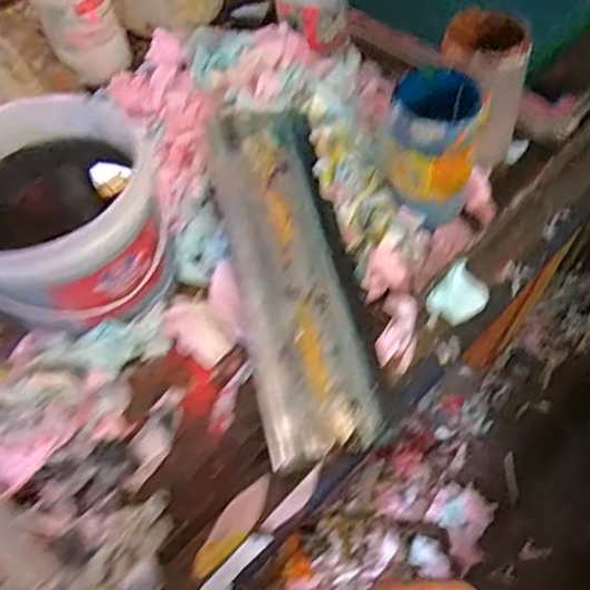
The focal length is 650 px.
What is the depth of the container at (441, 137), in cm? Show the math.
Endpoints: (459, 71), (426, 227)
Actual span ≈ 17.5 cm
Apparent span = √((459 − 426)² + (227 − 71)²) = 159 px
Depth = focal length × actual span / apparent span = 650 × 17.5 / 159 = 71.5 cm
